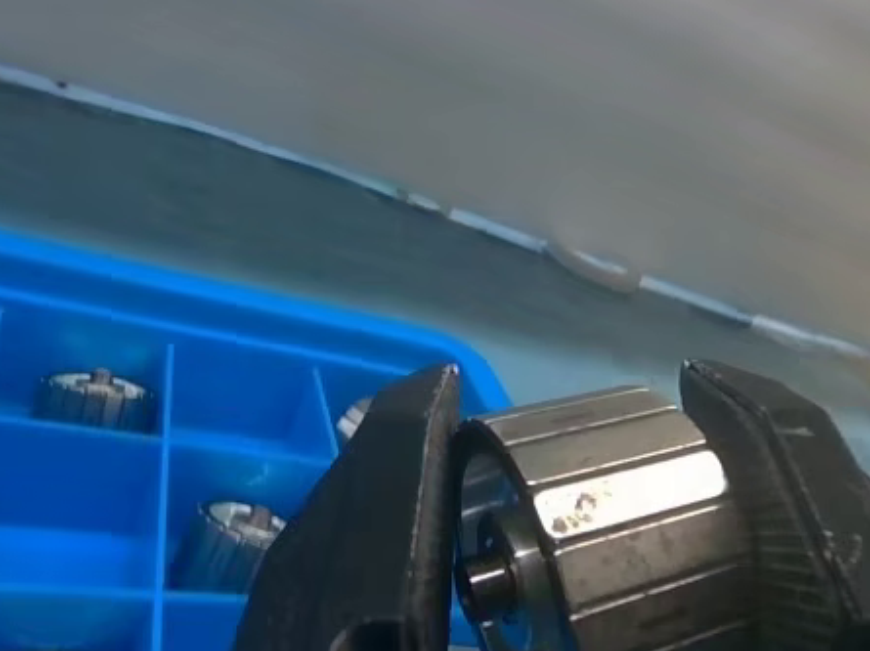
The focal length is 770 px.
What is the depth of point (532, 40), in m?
0.574
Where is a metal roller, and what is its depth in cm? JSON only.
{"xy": [601, 558], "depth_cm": 6.8}
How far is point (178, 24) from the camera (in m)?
0.504
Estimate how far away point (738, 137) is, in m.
0.666
